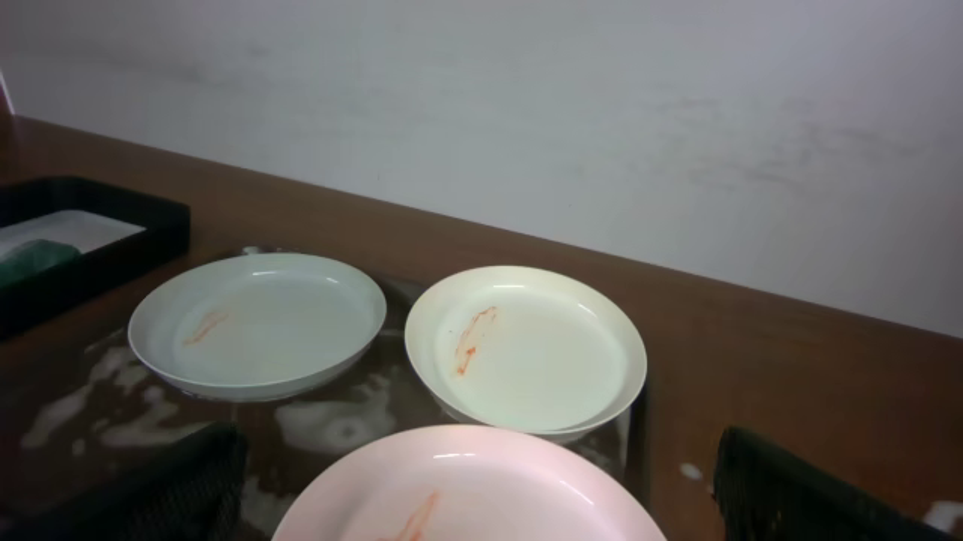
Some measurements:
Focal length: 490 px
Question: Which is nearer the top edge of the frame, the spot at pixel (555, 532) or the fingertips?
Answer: The fingertips.

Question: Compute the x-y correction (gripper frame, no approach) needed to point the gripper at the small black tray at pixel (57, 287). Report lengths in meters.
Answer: Left 0.331 m and down 0.100 m.

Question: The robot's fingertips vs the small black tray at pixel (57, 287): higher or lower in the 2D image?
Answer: Lower.

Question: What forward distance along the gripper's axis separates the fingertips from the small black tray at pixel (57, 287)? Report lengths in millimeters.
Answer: Approx. 265 mm.

